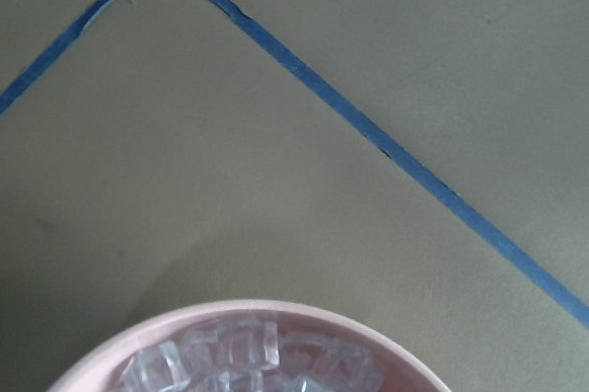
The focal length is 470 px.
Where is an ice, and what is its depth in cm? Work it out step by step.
Pixel: (247, 346)
Endpoints: (219, 344), (277, 342)
Size in the image = √((277 - 219)² + (344 - 342)²) = 58 px
Real size ≈ 2.7 cm
Distance from the camera = focal length × real size / size in the image = 470 × 2.7 / 58 = 21.9 cm
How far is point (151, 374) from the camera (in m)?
0.211
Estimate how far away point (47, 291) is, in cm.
27.6
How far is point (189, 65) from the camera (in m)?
0.290
